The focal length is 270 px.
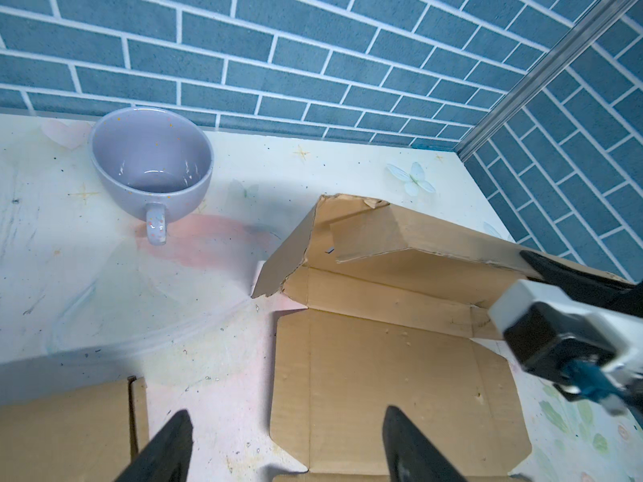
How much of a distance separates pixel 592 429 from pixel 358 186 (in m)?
0.510

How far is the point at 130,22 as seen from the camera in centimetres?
31.2

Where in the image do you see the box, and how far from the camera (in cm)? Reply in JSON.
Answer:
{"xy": [369, 375], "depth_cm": 33.1}

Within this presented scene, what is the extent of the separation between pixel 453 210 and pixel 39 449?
2.233 feet

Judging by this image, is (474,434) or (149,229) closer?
(149,229)

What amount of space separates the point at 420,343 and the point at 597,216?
1.605 feet

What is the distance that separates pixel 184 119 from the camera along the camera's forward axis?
11.98 inches

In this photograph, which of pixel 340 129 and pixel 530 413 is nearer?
pixel 530 413

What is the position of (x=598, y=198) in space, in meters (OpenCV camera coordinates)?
(0.531, -0.073, 0.616)

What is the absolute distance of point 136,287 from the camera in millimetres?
262

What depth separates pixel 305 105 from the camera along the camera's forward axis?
1.651 ft

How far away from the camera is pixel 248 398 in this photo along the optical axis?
25.8cm

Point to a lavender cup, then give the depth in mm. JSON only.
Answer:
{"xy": [152, 166], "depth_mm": 326}

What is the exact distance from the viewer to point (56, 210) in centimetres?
26.4

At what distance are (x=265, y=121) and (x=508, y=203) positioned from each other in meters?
0.615

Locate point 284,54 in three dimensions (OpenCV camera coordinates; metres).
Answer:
(-0.059, -0.256, 0.418)

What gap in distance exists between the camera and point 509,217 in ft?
2.418

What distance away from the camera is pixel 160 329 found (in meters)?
0.253

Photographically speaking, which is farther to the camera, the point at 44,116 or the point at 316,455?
the point at 44,116
